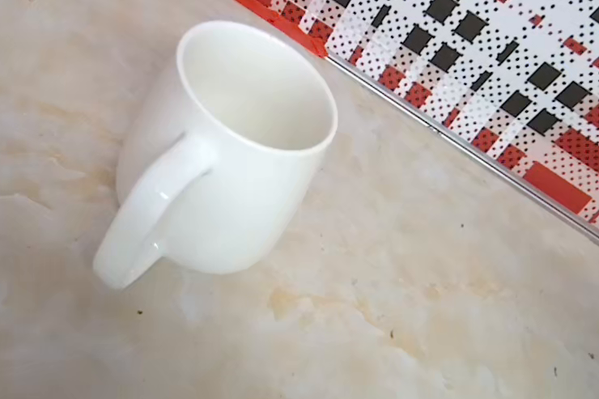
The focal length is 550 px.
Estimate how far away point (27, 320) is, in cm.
22.9
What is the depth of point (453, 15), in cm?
47.6
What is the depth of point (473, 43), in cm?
48.6
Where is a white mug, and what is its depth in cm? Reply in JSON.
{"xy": [227, 142], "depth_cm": 21.7}
